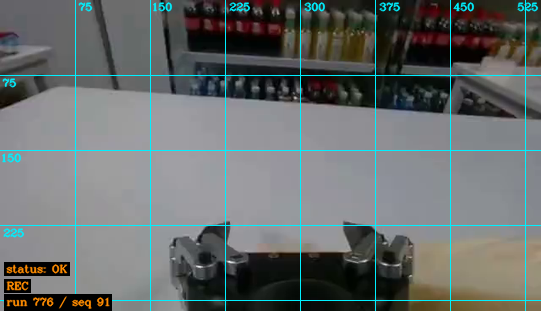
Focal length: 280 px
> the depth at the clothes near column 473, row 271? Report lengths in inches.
10.3 inches
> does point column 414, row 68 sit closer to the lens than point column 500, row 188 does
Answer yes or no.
no
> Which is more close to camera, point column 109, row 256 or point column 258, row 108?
point column 109, row 256
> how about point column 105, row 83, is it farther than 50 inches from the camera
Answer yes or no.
yes
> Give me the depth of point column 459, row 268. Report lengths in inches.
10.4 inches
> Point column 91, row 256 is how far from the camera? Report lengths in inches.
9.8 inches
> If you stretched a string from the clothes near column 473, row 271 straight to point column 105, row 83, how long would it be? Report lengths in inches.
88.0 inches
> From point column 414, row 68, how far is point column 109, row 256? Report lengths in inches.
54.4 inches
